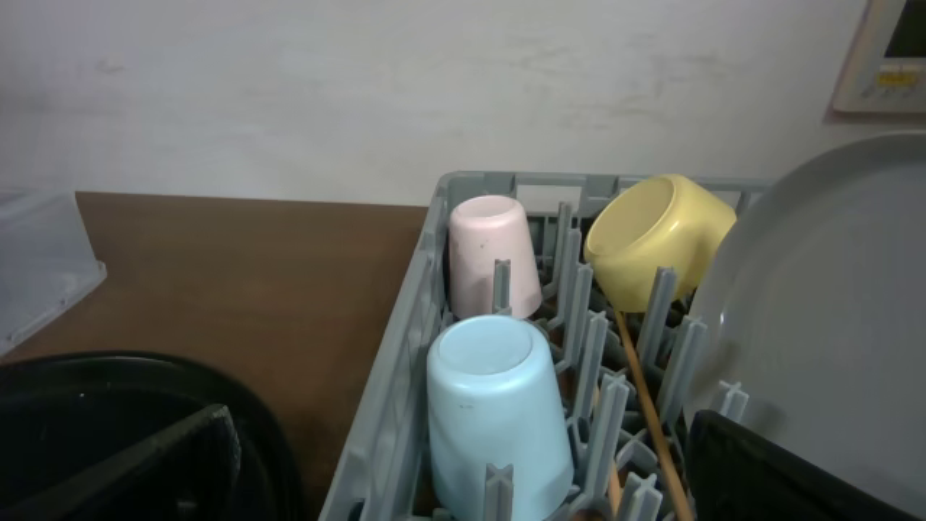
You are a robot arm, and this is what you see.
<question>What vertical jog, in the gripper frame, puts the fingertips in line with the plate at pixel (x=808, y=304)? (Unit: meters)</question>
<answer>down: 0.06</answer>
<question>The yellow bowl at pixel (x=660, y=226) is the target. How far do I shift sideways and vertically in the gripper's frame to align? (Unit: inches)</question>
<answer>right: 6 and down: 2</answer>
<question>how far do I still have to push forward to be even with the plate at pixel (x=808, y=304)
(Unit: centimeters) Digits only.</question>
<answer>16</answer>
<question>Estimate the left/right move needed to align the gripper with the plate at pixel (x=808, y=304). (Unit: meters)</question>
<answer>right: 0.19</answer>
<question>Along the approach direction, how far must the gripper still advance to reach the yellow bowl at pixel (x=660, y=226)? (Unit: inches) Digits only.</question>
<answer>9</answer>
